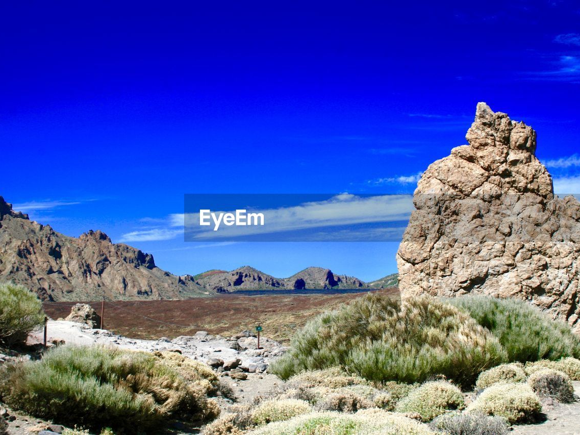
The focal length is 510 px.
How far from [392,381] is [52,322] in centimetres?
1442

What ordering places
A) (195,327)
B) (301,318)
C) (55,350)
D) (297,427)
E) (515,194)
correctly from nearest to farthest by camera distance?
(297,427)
(55,350)
(515,194)
(301,318)
(195,327)

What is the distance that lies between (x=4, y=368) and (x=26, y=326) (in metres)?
4.67

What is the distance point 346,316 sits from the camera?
417 inches

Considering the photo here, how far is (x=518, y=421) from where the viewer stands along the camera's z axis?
21.0ft

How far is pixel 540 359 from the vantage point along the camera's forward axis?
9.92 meters

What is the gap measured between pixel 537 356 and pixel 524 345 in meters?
0.39

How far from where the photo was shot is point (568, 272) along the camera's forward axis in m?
11.7

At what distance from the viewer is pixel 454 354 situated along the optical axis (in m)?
8.86

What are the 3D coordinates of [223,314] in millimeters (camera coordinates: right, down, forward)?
(-6218, 9090, 47564)

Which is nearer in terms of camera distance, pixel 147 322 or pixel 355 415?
pixel 355 415

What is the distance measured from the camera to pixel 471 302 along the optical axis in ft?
36.0

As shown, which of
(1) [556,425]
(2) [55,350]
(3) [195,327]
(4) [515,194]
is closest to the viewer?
(1) [556,425]

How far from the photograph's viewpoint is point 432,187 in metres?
13.3

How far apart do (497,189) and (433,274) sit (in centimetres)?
265

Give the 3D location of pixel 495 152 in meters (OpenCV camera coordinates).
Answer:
(5.17, -1.63, 12.90)

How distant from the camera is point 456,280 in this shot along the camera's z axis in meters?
12.5

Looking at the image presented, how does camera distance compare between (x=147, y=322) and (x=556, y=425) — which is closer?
(x=556, y=425)

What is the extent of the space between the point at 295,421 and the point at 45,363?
12.4ft

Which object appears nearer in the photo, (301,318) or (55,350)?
(55,350)

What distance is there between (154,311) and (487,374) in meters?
49.6

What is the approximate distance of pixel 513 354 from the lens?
9794 millimetres

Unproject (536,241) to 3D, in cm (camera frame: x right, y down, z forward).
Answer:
(576, 56, 1198)
